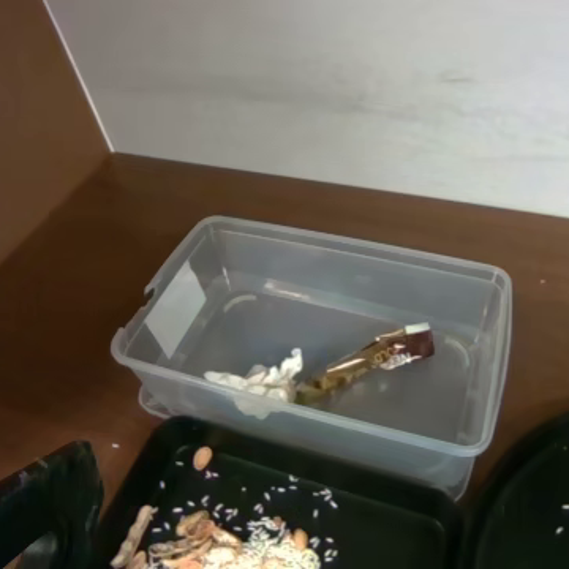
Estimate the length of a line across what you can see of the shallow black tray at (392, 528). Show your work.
Real size ≈ 26.1 cm
Edge pixels: (119, 493), (440, 493)
Apparent size = 440 - 119 = 321 px
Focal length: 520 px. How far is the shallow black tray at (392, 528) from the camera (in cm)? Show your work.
Depth = focal length × real size / apparent size = 520 × 26.1 / 321 = 42.3 cm
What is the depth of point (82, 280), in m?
0.624
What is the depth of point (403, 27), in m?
0.550
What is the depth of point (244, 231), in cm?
53.0
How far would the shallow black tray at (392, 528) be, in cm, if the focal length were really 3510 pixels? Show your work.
Depth = focal length × real size / apparent size = 3510 × 26.1 / 321 = 285.4 cm
